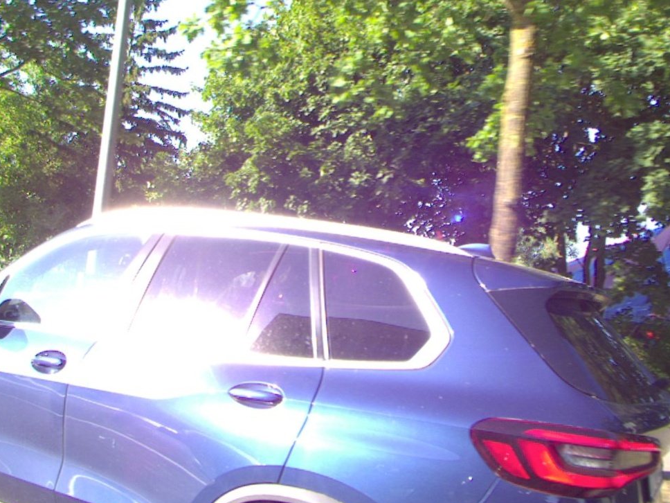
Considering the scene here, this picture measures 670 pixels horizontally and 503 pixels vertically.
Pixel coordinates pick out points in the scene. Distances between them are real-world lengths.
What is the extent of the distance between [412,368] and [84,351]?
4.80ft

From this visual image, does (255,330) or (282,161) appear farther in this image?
(282,161)

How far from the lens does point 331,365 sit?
2.31 meters

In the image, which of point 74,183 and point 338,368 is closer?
point 338,368

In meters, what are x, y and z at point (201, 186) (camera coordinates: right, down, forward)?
(-4.18, -1.91, 21.19)

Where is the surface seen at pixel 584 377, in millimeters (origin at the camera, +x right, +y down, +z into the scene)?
(738, 360, 2040)

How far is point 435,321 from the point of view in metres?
2.24

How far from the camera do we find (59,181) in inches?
996

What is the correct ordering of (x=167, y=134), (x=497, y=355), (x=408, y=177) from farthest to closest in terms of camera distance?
(x=167, y=134), (x=408, y=177), (x=497, y=355)

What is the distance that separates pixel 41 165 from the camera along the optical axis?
27.9 metres

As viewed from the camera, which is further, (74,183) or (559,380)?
(74,183)

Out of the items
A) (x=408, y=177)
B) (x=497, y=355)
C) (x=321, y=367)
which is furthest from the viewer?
(x=408, y=177)

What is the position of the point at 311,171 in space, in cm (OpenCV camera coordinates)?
(-57, -179, 1607)

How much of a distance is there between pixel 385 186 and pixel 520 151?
8.74m

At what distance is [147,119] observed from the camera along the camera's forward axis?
96.5 feet

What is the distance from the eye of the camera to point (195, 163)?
851 inches

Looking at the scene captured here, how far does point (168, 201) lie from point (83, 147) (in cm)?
710

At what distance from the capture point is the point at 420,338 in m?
2.24

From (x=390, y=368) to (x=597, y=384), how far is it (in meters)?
0.65

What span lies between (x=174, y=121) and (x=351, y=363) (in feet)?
88.8

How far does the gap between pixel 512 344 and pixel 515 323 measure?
0.09 metres

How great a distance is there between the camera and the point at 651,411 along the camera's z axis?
1.96m

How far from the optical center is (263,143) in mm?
17526
